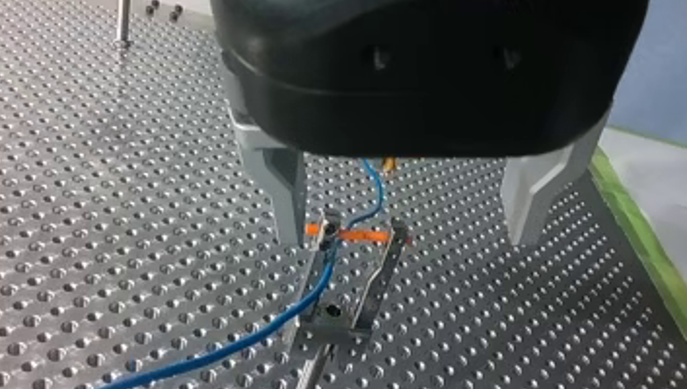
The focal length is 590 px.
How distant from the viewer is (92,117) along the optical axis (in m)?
0.520

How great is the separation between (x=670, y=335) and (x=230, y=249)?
1.178 feet

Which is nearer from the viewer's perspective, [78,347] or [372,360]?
[78,347]

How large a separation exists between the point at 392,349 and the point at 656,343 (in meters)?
0.231

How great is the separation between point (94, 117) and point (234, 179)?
13.7 cm

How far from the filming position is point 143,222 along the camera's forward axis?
42.6 cm

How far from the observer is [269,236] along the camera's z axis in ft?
1.464

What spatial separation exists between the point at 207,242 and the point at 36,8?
42.2 cm

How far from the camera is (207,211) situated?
45.3 cm

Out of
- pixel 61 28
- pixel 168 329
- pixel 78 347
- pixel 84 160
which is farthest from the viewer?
pixel 61 28

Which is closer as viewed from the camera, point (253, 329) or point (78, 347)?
point (78, 347)

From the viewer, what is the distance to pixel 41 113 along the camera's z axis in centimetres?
50.4

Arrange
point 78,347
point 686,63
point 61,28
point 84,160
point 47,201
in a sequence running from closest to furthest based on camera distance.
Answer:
point 78,347, point 47,201, point 84,160, point 61,28, point 686,63

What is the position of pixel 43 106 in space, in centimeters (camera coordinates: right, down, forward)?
(-25.4, -7.5, 51.4)

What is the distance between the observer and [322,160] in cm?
56.0

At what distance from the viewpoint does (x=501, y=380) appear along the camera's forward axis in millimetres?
388

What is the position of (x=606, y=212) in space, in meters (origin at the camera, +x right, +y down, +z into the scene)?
(0.281, 0.020, 0.625)

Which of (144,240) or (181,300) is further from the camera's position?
(144,240)

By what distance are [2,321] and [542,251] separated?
0.417 m

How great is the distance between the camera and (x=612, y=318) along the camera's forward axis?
0.475 meters

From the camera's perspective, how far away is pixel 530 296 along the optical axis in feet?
1.547

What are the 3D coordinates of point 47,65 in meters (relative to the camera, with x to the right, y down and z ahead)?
(-0.280, -0.123, 0.574)

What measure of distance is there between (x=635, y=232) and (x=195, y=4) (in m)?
0.640
